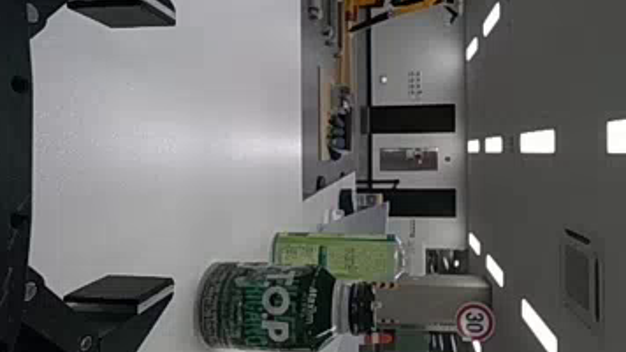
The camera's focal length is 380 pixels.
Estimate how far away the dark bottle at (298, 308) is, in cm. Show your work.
Physical size ~ 13.3 cm
Edges: (197, 304), (373, 312)
Size in pixels = sqrt((373 - 197)**2 + (312 - 304)**2) = 176 px
Depth = focal length * physical size / size in pixels = 380 * 13.3 / 176 = 28.7 cm
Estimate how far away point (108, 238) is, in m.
0.218
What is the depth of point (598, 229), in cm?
352.4
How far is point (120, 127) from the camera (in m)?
0.230
